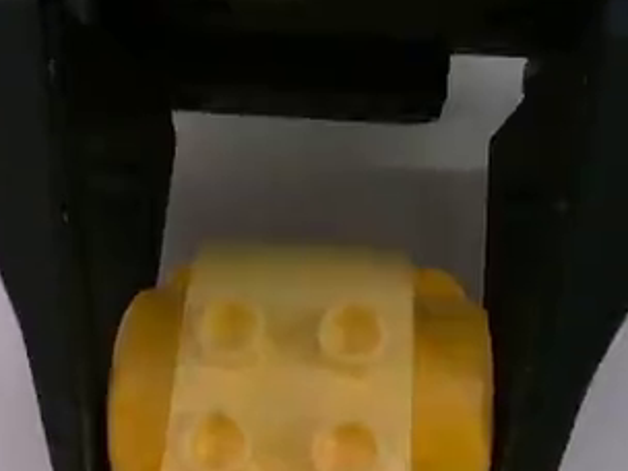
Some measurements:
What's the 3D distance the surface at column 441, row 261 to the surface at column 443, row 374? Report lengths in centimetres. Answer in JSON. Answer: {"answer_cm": 5.6}
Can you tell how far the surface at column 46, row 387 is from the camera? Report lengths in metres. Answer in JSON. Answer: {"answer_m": 0.111}
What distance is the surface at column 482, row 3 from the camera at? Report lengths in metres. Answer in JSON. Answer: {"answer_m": 0.104}
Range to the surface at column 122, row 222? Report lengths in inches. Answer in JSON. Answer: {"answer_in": 4.9}
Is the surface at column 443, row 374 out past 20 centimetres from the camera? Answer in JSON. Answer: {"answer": false}
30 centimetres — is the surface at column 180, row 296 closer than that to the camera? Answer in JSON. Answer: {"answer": true}
